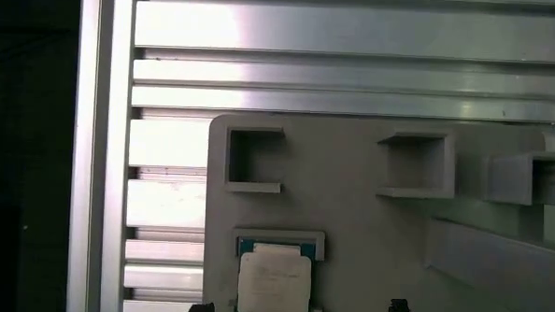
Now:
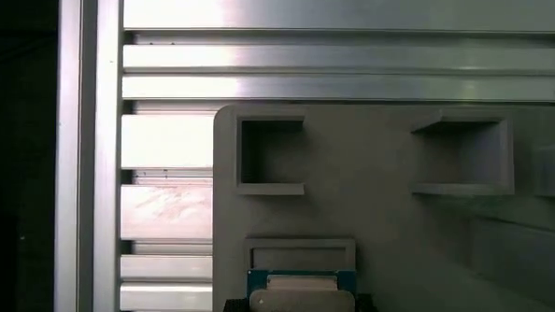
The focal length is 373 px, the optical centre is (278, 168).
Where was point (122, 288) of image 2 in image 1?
[127, 268]
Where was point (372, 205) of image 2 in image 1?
[342, 203]
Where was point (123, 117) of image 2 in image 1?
[132, 121]
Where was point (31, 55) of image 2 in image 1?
[39, 52]
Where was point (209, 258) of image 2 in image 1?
[202, 245]
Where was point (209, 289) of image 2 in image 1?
[201, 271]
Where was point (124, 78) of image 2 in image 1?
[134, 88]
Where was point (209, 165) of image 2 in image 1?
[204, 165]
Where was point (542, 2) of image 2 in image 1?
[495, 34]
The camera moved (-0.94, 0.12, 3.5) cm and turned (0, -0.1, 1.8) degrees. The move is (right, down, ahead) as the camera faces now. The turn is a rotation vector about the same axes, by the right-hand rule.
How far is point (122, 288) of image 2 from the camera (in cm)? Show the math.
Match in image 1: (127, 268)
Lens distortion: small
With the camera's turn undone = (127, 268) rotated by (0, 0.1, -1.8) degrees = (131, 273)
Parallax in y = 273 - 288 = -15 px
Pixels from centre = 273 - 168 = 105 px
Depth = (focal length * move down - pixels from centre * move ahead) / parallax = (373 * 0.12 - 105 * 3.5) / (-15) = (44.76 - 367.5) / (-15) = -322.74 / (-15) = 21.5 cm
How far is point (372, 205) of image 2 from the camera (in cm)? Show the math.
Match in image 1: (342, 203)
Lens distortion: small
With the camera's turn undone = (342, 203) rotated by (0, 0.1, -1.8) degrees = (344, 201)
Parallax in x = 344 - 372 = -28 px
Pixels from centre = 344 - 278 = 66 px
Depth = (focal length * move right - pixels from centre * move ahead) / parallax = (373 * (-0.94) - 66 * 3.5) / (-28) = (-350.62 - 231) / (-28) = -581.62 / (-28) = 20.8 cm
